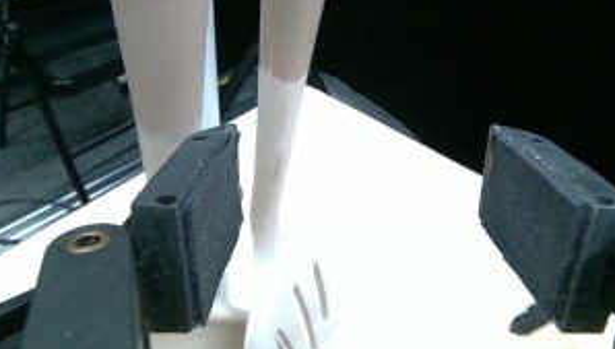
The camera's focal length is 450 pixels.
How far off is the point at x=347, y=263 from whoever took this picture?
From the look of it, the point at x=347, y=263 is 45.1 cm from the camera.
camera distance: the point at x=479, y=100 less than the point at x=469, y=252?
no
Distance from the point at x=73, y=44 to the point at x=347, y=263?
The actual distance between the point at x=347, y=263 and the point at x=73, y=44 is close to 93.9 cm.
